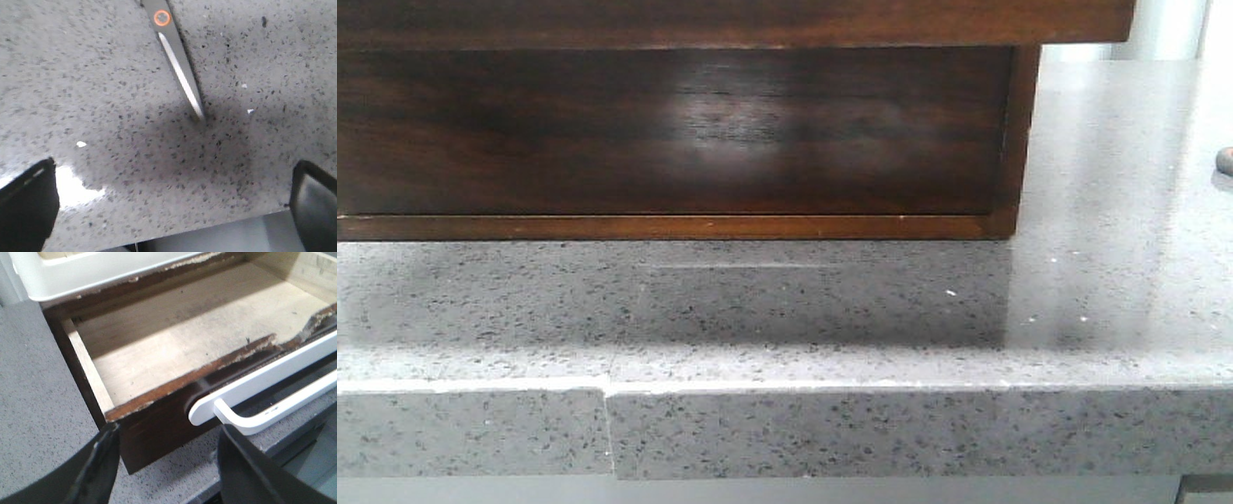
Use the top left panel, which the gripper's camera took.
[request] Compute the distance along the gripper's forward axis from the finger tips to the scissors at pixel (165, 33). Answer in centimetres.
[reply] 11.1 cm
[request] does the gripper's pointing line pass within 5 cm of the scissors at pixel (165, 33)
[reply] Yes
